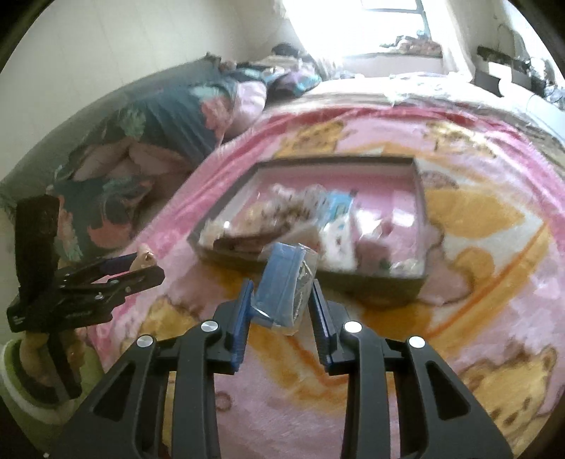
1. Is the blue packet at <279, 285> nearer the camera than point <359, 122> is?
yes
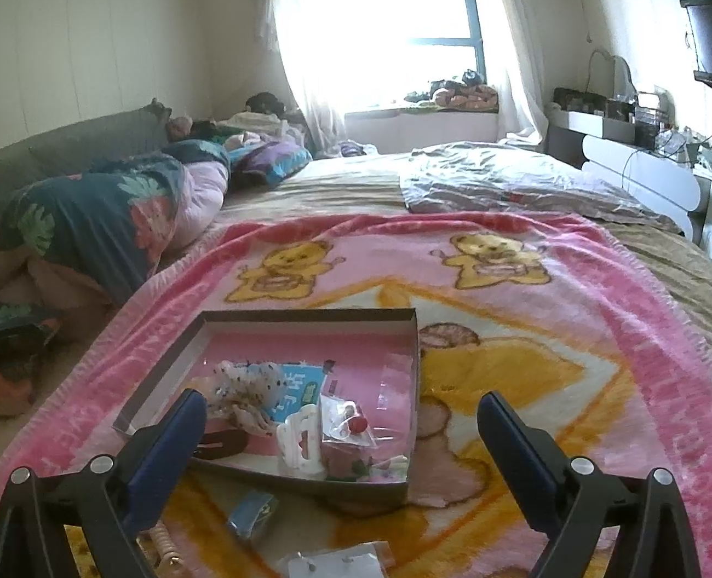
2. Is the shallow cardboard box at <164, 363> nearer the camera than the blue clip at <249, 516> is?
no
